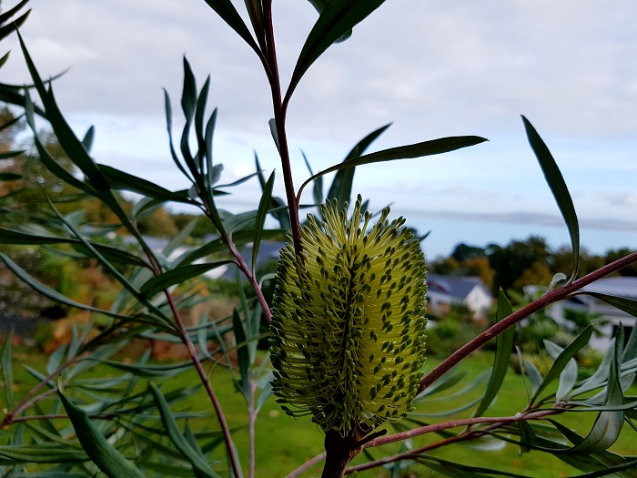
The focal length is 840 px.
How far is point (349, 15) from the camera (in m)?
0.364
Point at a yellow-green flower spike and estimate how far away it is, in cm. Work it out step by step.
Pixel: (348, 321)
Opposite edges: (341, 434), (359, 196)
Apparent span = √((359 − 341)² + (434 − 196)²) = 239 px
Real span ≈ 10.5 cm
Depth = focal length × real span / apparent span = 840 × 10.5 / 239 = 36.9 cm
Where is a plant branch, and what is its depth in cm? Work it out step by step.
Pixel: (447, 441)
Opposite edges: (345, 472), (560, 410)
Apparent span = √((560 − 345)² + (472 − 410)²) = 224 px
Real span ≈ 10.1 cm
Depth = focal length × real span / apparent span = 840 × 10.1 / 224 = 37.9 cm
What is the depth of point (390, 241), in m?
0.373
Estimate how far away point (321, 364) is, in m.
0.369
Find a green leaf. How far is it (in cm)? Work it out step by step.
Pixel: (402, 154)
Opposite edges: (300, 187), (486, 139)
Apparent span = √((486 − 300)² + (187 − 139)²) = 192 px
Real span ≈ 8.4 cm
Depth = focal length × real span / apparent span = 840 × 8.4 / 192 = 36.8 cm
